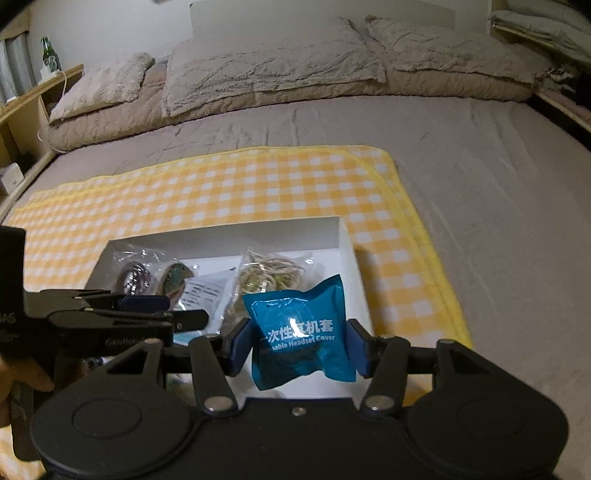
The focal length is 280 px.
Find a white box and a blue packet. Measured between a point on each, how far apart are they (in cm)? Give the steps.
White box: pixel (216, 249), depth ≈ 32.7 cm
Blue packet: pixel (300, 327), depth ≈ 12.0 cm
Offset in the image plane ≈ 11.1 cm
Depth offset = 32.7 - 12.0 = 20.7 cm
Straight-line distance = √(offset in the image plane² + depth offset²) = √(11.1² + 20.7²) = 23.5 cm
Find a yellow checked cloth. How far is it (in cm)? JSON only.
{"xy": [70, 222], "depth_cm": 42.4}
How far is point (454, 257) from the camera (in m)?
0.316
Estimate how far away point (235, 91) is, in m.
0.677
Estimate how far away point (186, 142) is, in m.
0.591
